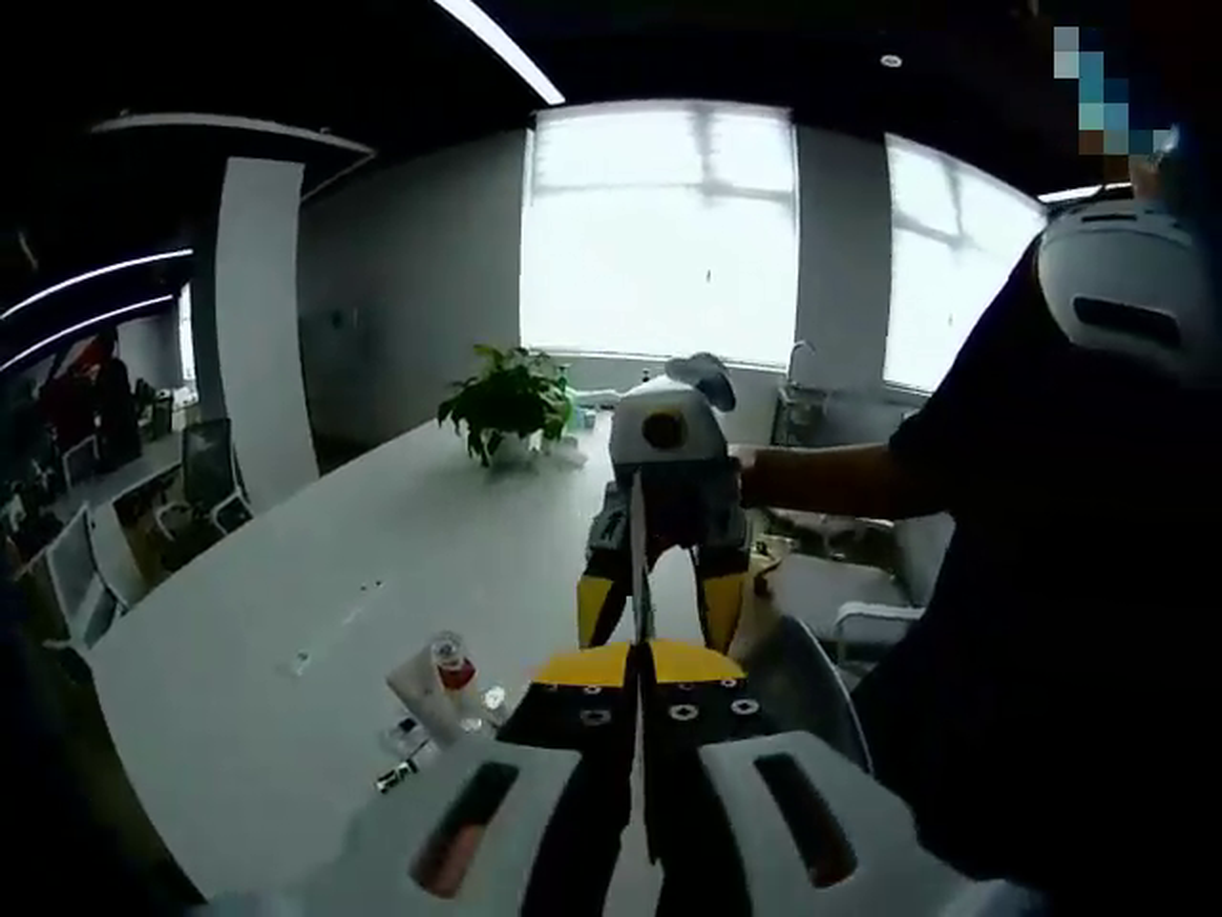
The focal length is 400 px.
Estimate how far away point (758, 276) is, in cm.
216.0
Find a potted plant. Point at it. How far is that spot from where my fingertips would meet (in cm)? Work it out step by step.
Where the fingertips would meet: pixel (610, 613), depth ≈ 12.4 cm
Potted plant: pixel (516, 400), depth ≈ 108.0 cm
Ahead = object depth − fingertip depth = 108.0 − 12.4 = 95.6 cm
Right of the fingertips ≈ -27.7 cm
Down from the fingertips ≈ -21.0 cm
Total distance = √(ahead² + right² + down²) = √(95.6² + (-27.7)² + (-21.0)²) = 101.7 cm
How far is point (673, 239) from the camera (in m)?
2.192
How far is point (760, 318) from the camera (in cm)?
225.1
